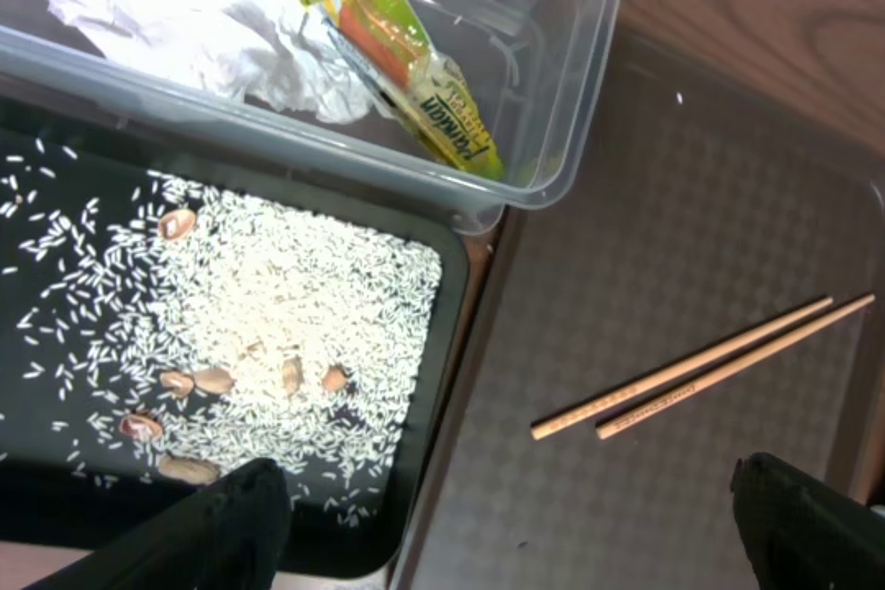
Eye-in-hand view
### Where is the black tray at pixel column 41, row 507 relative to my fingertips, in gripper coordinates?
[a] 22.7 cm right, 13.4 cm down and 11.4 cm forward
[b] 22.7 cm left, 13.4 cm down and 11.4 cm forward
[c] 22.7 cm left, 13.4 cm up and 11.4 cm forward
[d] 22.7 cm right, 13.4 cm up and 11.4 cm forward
b

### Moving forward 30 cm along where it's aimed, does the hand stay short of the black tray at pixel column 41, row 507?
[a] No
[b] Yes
a

